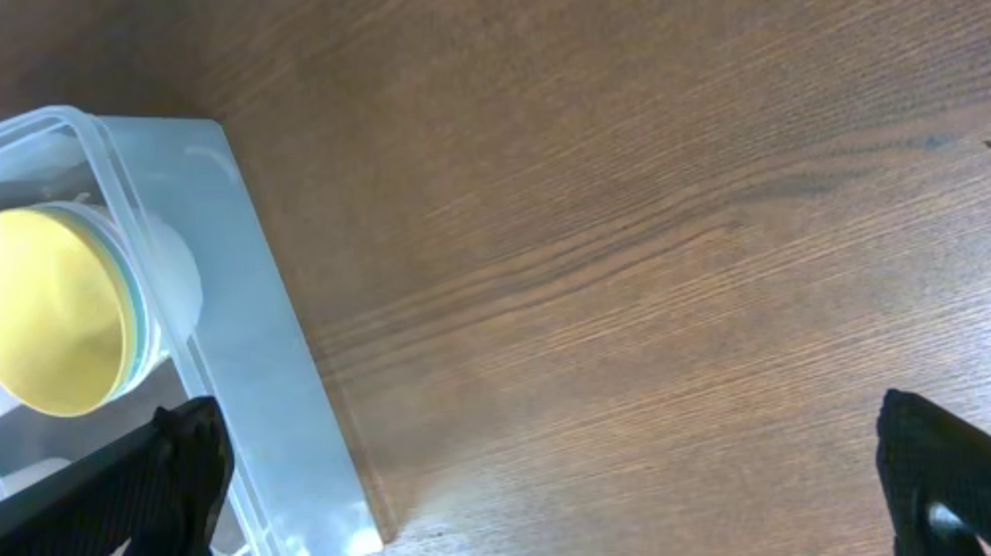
### The container seen at (136, 169) left of the gripper?
Yes

### Would you say the yellow bowl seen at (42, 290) is left or right of the gripper?
Left

### How far ahead of the fingertips is the container seen at (136, 169), measured along the gripper's pointing direction?
213 mm

